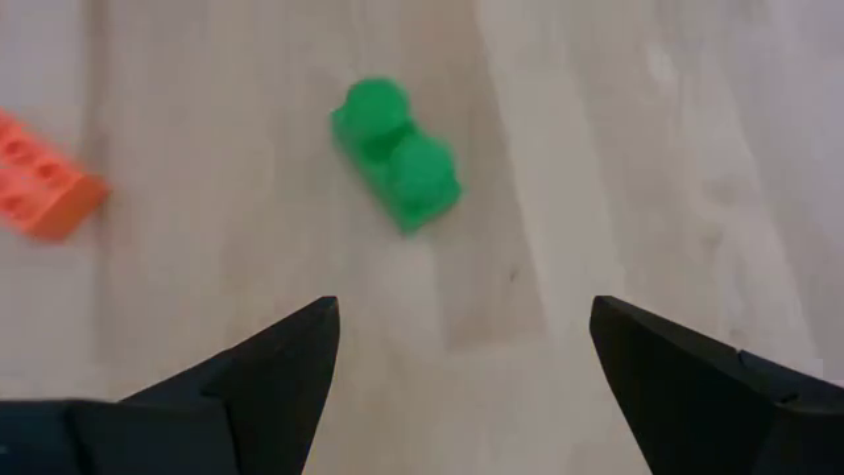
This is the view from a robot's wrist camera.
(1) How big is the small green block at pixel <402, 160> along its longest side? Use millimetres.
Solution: close to 65 millimetres
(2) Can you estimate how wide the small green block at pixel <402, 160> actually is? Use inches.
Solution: That'd be about 1.3 inches.
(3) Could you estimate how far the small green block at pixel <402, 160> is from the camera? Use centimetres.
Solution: Depth: 16.8 centimetres.
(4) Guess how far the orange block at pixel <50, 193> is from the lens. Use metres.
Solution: That's 0.166 metres.
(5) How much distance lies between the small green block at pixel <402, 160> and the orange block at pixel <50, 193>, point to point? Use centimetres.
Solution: Straight line: 14.0 centimetres.
